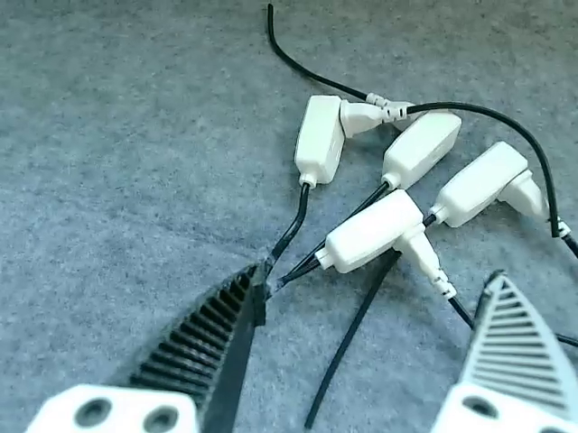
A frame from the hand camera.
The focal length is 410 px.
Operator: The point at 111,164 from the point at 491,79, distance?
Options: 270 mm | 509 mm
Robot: 270 mm
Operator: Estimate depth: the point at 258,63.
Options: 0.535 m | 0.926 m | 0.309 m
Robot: 0.309 m
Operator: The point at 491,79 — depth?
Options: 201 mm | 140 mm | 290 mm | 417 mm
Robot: 290 mm
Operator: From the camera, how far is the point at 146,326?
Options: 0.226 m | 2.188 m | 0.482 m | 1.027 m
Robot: 0.226 m
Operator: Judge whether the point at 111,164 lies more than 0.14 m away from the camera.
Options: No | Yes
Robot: Yes
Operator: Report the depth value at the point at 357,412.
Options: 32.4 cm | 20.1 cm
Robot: 20.1 cm
